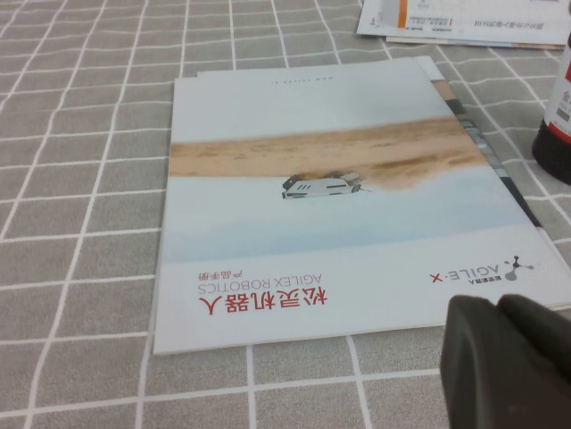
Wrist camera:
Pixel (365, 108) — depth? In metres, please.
0.419 metres.
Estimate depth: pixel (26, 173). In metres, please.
Close to 0.392 metres.
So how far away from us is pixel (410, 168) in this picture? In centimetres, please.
About 35.7 centimetres.
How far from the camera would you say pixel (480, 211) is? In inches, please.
Around 12.6 inches.
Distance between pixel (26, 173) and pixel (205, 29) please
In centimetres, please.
Close to 25.7 centimetres.
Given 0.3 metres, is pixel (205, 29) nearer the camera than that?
Nope
